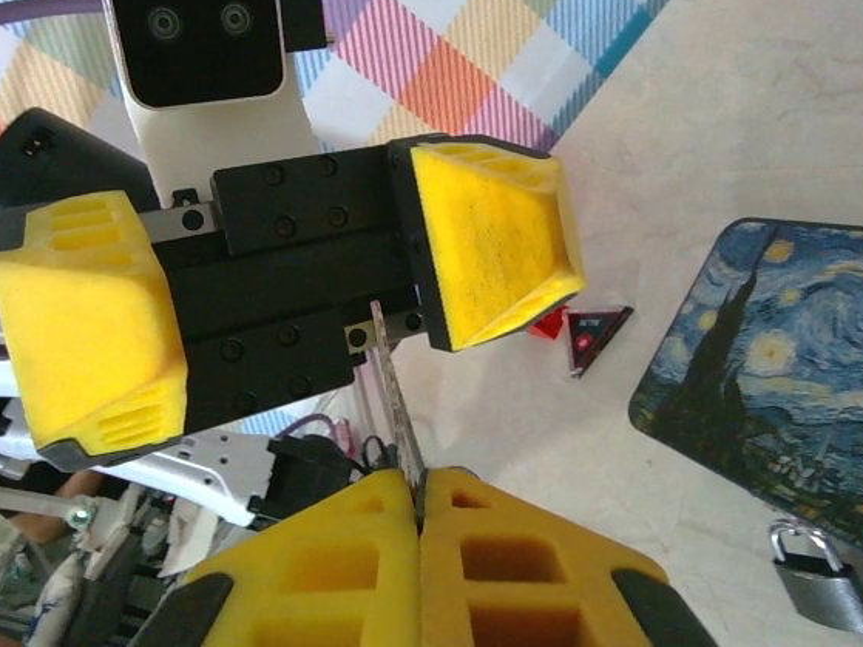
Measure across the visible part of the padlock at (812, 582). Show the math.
True size ≈ 2.9 cm
Endpoints: (790, 594), (849, 564)
Size in pixels = √((849 − 790)² + (594 − 564)²) = 66 px
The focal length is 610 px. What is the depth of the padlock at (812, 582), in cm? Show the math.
Depth = focal length × true size ÷ size in pixels = 610 × 2.9 ÷ 66 = 26.8 cm
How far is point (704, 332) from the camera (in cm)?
30.9
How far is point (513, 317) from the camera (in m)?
0.143
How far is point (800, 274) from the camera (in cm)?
28.2
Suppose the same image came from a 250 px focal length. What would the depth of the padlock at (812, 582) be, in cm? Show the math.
Depth = focal length × true size ÷ size in pixels = 250 × 2.9 ÷ 66 = 11.0 cm
